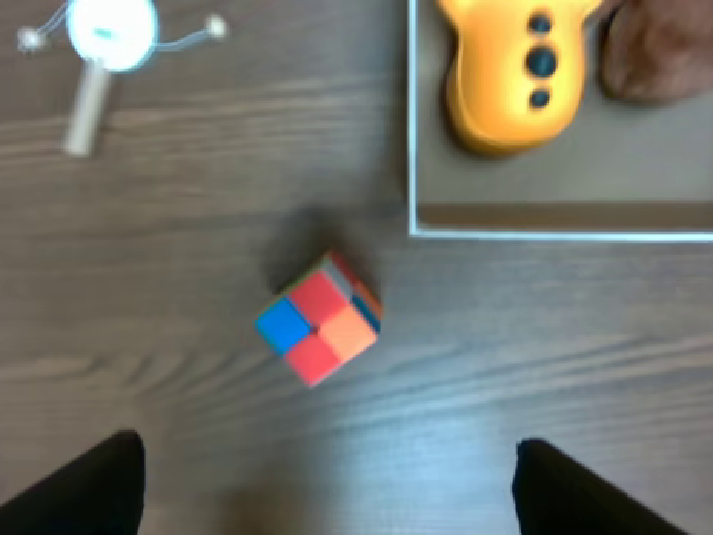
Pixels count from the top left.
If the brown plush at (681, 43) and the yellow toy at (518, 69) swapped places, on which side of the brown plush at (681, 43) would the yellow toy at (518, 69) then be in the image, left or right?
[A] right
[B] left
A
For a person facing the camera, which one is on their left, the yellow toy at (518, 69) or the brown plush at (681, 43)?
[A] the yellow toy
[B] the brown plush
B
